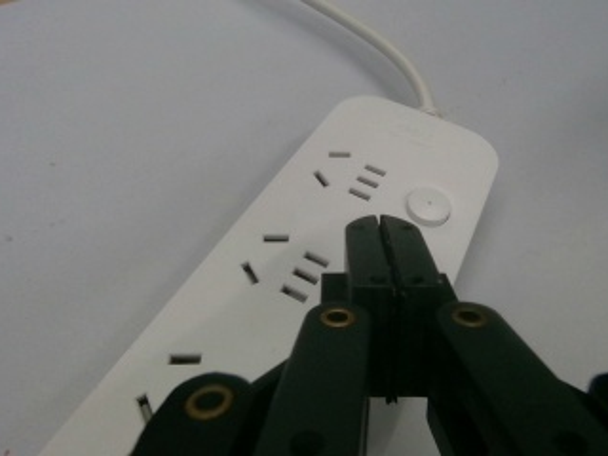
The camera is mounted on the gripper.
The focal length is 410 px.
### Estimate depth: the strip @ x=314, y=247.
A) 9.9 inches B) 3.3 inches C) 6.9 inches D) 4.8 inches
D

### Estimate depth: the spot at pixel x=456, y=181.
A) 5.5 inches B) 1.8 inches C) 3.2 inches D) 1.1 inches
A

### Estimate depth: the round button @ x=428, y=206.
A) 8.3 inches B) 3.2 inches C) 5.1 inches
C

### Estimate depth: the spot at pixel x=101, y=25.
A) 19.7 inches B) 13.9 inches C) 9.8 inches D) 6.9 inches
C

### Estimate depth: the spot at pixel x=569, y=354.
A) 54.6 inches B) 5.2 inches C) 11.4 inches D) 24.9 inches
B

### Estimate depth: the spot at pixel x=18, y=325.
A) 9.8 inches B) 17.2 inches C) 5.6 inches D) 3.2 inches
C

